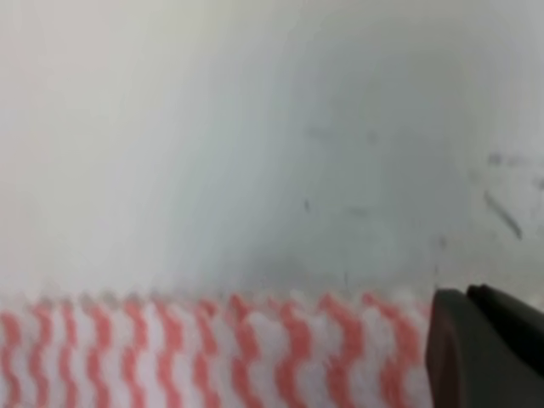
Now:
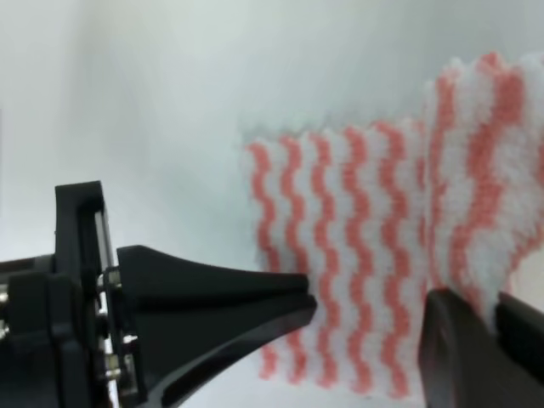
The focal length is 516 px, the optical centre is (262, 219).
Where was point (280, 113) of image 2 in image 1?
[34, 283]
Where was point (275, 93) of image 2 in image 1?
[29, 262]
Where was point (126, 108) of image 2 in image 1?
out of view
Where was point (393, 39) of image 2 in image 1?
[130, 206]
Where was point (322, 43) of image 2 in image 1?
[70, 210]
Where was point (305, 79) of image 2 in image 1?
[55, 247]
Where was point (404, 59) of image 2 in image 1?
[139, 225]
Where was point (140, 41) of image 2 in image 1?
out of view
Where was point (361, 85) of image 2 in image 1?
[104, 252]
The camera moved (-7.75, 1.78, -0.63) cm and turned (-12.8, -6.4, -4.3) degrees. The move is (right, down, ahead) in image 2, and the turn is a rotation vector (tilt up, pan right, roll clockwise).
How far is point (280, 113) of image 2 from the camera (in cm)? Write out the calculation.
In image 1: (34, 283)
Lens distortion: small
Without the rotation = (34, 283) rotated by (12.8, 6.4, 4.3) degrees = (100, 152)
Shift in x = 100 - 280 = -180 px
Pixels from centre = 100 - 262 = -162 px
Depth = (focal length * move right - pixels from centre * move ahead) / shift = (516 * (-7.75) - (-162) * (-0.63)) / (-180) = (-3999 - 102.06) / (-180) = -4101.06 / (-180) = 22.8 cm
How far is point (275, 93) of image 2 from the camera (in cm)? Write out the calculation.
In image 1: (29, 262)
Lens distortion: small
Without the rotation = (29, 262) rotated by (12.8, 6.4, 4.3) degrees = (95, 132)
Shift in x = 95 - 275 = -180 px
Pixels from centre = 95 - 262 = -167 px
Depth = (focal length * move right - pixels from centre * move ahead) / shift = (516 * (-7.75) - (-167) * (-0.63)) / (-180) = (-3999 - 105.21) / (-180) = -4104.21 / (-180) = 22.8 cm
